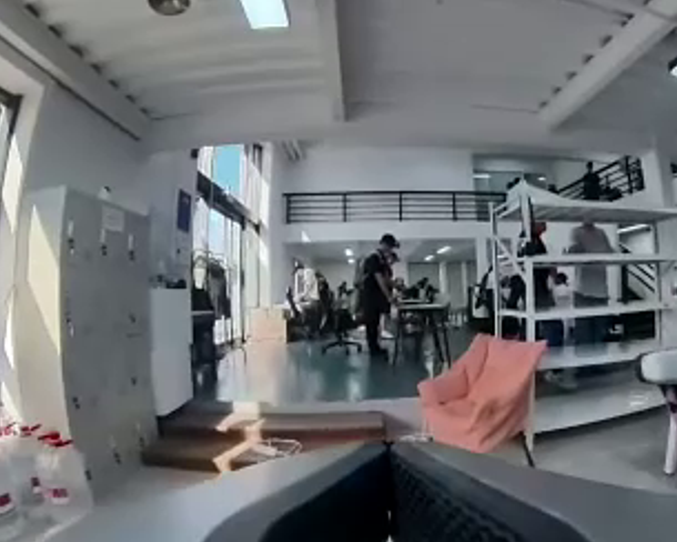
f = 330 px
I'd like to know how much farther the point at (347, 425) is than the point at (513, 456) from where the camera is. 0.50 m
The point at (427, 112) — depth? 2.77 m
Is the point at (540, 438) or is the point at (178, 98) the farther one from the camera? the point at (178, 98)
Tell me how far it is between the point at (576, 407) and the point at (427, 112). 2.87 m
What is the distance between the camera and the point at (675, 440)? 1.28 m
